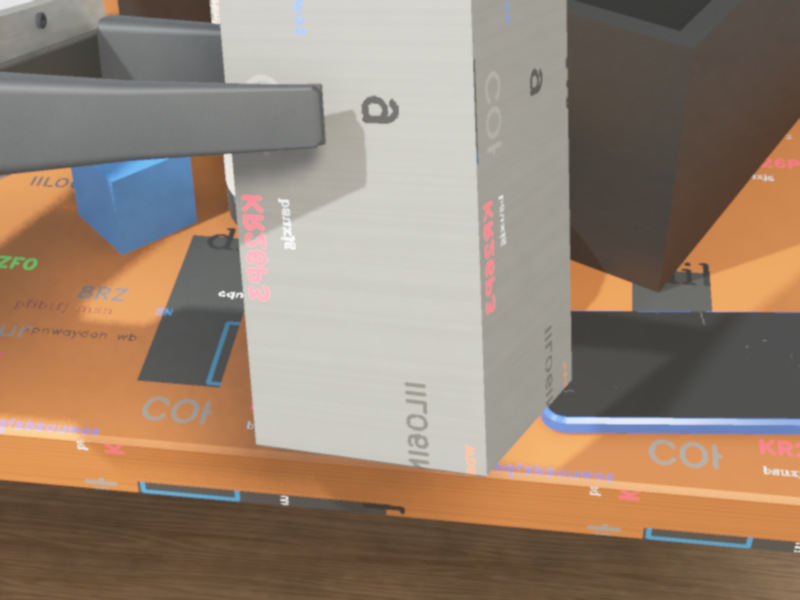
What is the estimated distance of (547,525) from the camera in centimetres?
57.1

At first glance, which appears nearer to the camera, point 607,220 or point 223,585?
point 607,220

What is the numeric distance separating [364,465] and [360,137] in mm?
217

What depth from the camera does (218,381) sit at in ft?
1.957

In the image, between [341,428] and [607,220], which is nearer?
[341,428]

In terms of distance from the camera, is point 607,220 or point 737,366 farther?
point 607,220

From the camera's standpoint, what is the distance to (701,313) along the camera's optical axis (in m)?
0.617

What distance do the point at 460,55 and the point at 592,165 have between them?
27.6 centimetres

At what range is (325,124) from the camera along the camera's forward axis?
0.376 m

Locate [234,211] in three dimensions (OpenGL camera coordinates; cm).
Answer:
(-7.5, 4.0, -66.5)

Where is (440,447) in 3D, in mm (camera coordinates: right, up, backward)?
(11, -39, -391)

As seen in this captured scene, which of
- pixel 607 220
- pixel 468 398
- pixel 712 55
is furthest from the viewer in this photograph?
pixel 607 220

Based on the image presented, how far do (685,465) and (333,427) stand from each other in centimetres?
20.4

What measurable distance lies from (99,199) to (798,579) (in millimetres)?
896

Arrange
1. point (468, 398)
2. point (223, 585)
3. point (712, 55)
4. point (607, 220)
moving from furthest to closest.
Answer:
point (223, 585)
point (607, 220)
point (712, 55)
point (468, 398)

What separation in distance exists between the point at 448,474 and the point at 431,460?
0.553ft

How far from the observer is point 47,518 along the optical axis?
1398 millimetres

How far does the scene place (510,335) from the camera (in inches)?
15.57

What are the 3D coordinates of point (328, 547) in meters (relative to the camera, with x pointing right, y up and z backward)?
(-0.066, -0.230, -1.370)

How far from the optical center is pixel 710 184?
2.138ft

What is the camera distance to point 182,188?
0.665 metres

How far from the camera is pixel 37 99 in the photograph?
36.4 centimetres

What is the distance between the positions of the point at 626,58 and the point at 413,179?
240 millimetres
